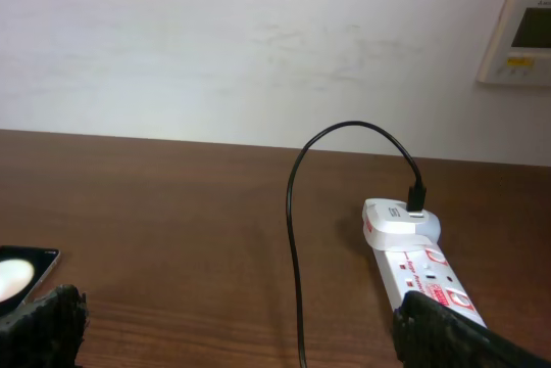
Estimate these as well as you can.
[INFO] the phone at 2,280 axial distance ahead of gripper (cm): 17.2
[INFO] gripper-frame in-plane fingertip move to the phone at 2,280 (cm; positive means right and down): (-22.9, 14.2)
